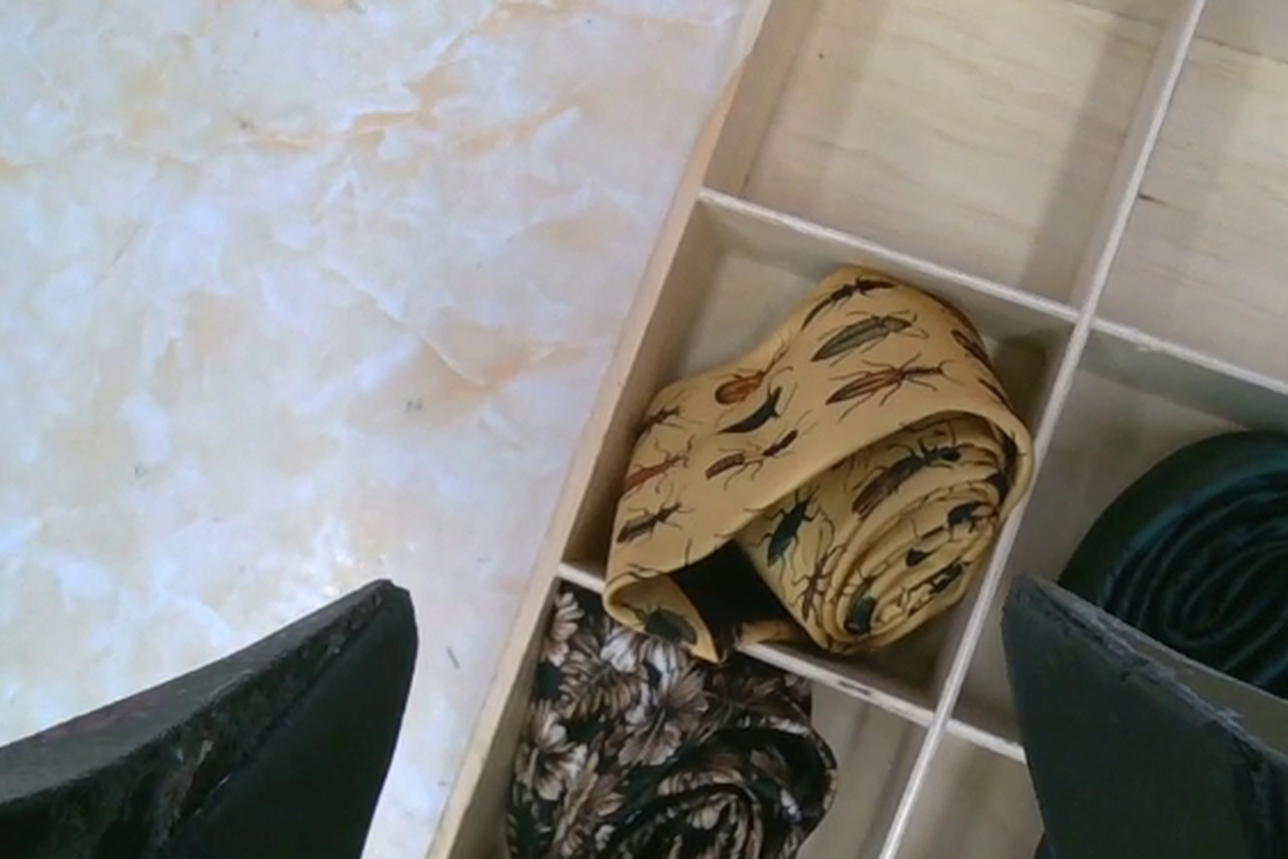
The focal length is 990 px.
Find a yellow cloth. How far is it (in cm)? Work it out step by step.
Position in the image: (830, 459)
Endpoints: (625, 622), (991, 371)
Apparent span = √((991 - 625)² + (622 - 371)²) = 444 px
Physical span ≈ 10.7 cm
Depth = focal length × physical span / apparent span = 990 × 10.7 / 444 = 23.9 cm
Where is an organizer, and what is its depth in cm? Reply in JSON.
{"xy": [1277, 150], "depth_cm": 29.6}
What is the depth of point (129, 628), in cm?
33.1
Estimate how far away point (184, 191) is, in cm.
34.2
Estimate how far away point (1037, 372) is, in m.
0.282
